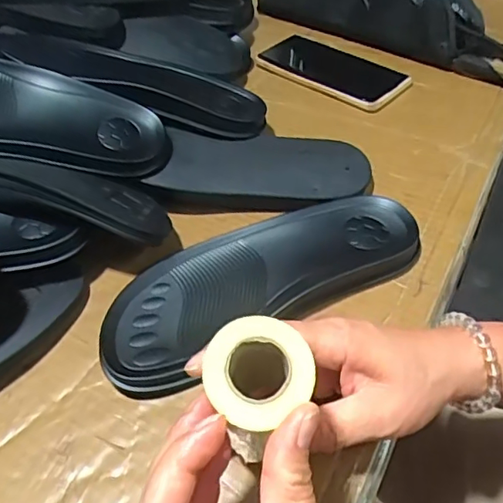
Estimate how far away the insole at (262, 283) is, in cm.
39.9
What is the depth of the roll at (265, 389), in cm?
22.7
